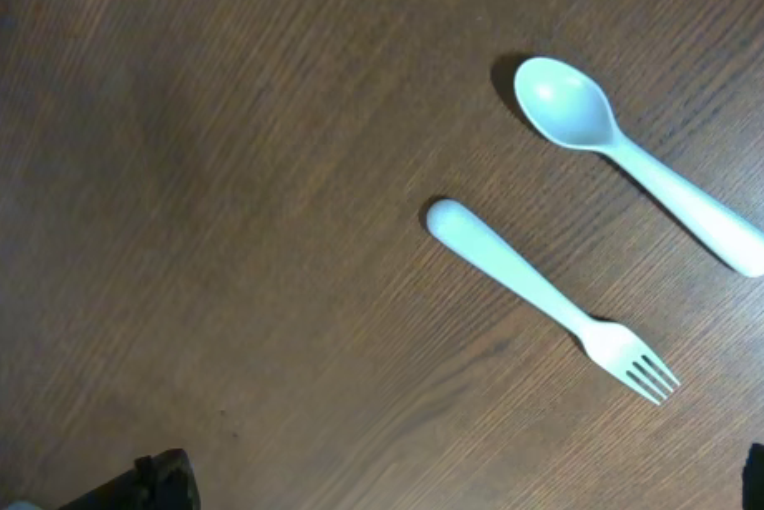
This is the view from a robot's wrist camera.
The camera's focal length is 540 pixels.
**Question:** Move the jaws to point at the white spoon seen at (562, 98): how far each way, in cm? Tell me briefly.
**Answer:** Just 5.0 centimetres right and 4.4 centimetres up.

**Question:** Lateral offset, tool tip to the white fork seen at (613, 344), in cm? Tell me briefly.
**Answer:** 8.5 centimetres right, more or less.

**Question:** How far ahead along the tool axis is the white fork from the TCP, in cm? Tell me briefly.
**Answer:** Something like 18.0 centimetres.

**Question:** Tell me whether the jaws would still fall short of the white spoon seen at (562, 98) once pushed 40 centimetres along their axis. True or false?
**Answer:** false

